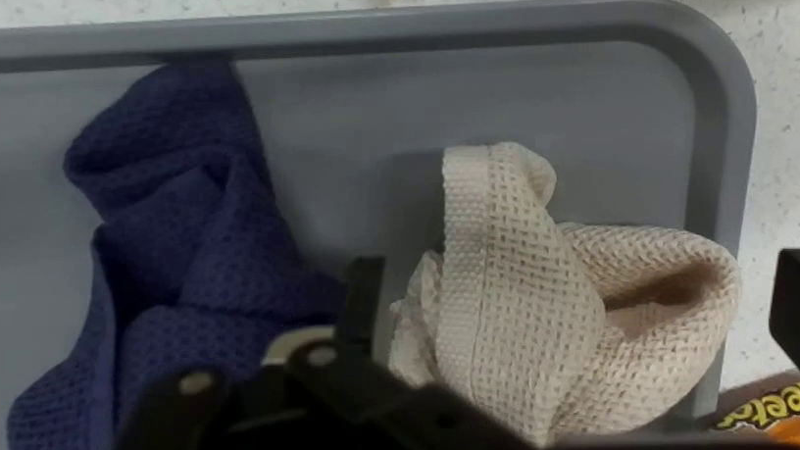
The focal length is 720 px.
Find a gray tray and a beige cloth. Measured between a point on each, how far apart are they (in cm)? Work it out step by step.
Gray tray: pixel (603, 79), depth: about 29.7 cm
Beige cloth: pixel (564, 318), depth: about 26.4 cm
Difference in the image plane: about 9.6 cm
Depth difference = 29.7 - 26.4 = 3.3 cm
Straight-line distance = sqrt(difference in the image plane^2 + depth difference^2) = sqrt(9.6^2 + 3.3^2) = 10.2 cm
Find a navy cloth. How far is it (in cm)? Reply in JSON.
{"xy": [207, 285], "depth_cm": 26.9}
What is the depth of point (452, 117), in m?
0.31
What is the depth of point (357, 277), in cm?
14.6
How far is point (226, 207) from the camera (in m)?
0.28
